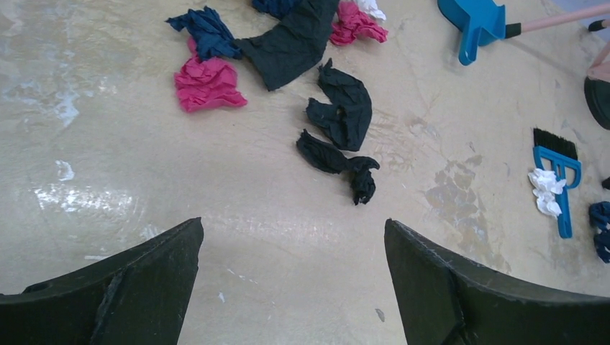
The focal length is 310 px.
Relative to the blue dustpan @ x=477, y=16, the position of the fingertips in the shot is lower.
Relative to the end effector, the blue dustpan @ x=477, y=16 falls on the right.
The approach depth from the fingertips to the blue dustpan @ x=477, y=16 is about 14.3 in.
